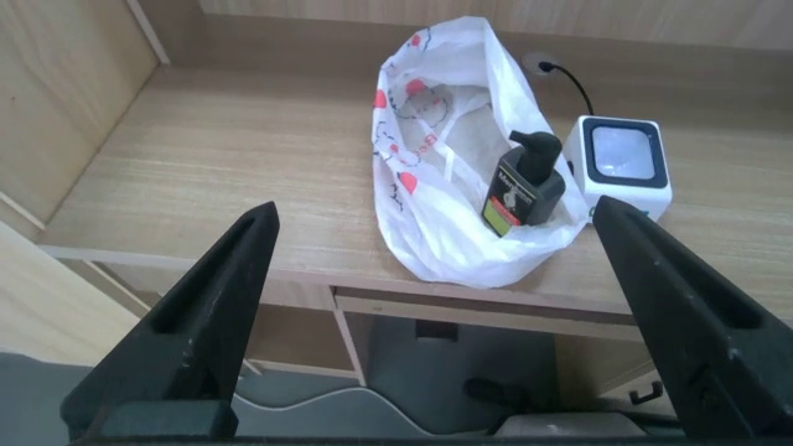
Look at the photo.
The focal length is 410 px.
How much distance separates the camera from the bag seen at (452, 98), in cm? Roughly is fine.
56 centimeters
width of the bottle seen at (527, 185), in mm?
65 millimeters
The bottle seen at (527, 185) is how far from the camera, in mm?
375 millimeters
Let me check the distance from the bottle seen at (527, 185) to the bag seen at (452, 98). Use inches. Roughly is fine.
9 inches
